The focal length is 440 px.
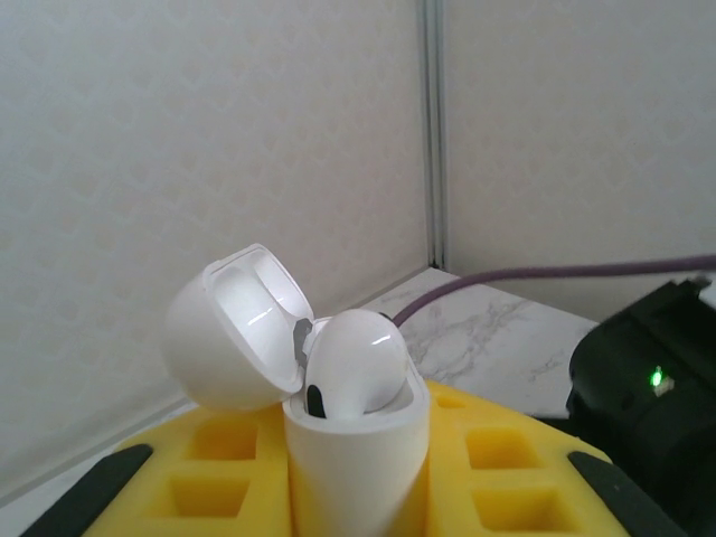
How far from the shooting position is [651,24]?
58.1 cm

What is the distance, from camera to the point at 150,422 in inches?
24.68

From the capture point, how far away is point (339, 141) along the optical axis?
2.451ft

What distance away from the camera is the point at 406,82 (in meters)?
0.820

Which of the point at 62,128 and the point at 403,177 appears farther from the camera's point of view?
the point at 403,177

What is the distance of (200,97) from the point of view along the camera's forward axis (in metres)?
0.570

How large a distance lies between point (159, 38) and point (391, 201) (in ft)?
1.617

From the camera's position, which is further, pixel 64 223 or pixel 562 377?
pixel 562 377

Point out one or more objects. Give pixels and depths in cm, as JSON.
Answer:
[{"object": "seated bud", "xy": [356, 364], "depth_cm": 6.2}, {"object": "case", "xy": [358, 448], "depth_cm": 5.4}]

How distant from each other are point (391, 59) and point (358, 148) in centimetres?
16.9

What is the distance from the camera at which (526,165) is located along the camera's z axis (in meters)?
0.786

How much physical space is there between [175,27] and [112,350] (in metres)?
0.422

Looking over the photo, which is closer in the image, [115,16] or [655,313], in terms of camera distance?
[655,313]

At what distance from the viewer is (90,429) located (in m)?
0.593

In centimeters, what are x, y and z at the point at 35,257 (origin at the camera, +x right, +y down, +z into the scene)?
(-36.9, -1.1, 49.6)

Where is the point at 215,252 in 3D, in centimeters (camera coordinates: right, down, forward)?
(-20.9, -2.3, 64.7)

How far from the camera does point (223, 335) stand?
53mm

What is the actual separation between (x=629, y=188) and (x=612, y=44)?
0.213m
